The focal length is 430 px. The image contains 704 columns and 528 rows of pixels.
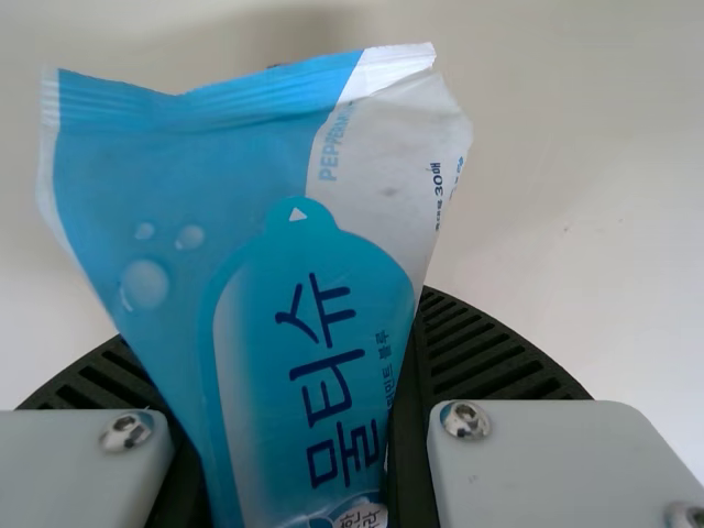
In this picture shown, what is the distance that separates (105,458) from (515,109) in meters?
0.15

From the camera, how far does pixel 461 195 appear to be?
0.496 feet

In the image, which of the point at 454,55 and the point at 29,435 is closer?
the point at 29,435

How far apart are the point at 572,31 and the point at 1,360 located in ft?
0.75

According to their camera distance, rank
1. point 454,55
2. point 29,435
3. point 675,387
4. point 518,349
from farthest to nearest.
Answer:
1. point 675,387
2. point 454,55
3. point 518,349
4. point 29,435

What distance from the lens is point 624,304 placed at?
0.533ft

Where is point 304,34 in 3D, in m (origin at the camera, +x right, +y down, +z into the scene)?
(-0.016, -0.073, 0.139)

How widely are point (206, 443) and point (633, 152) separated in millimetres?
165

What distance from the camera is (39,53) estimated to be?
134 millimetres

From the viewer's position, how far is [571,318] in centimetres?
16.2

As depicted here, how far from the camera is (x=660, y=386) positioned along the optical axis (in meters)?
0.17

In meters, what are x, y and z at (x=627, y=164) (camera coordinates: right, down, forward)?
(0.100, -0.034, 0.154)

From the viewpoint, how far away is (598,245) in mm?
158

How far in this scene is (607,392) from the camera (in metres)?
0.17

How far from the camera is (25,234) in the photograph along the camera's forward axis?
14.3cm

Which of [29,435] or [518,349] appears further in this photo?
[518,349]

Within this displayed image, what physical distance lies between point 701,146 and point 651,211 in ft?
0.09

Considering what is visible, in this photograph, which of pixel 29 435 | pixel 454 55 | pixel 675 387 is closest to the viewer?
pixel 29 435

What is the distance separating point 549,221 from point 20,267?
0.19m

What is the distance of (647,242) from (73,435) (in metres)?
0.18

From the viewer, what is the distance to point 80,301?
14.8cm

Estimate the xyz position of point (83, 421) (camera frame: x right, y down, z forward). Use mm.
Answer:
(-42, 26, 67)

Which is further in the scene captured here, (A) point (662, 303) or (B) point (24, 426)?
(A) point (662, 303)
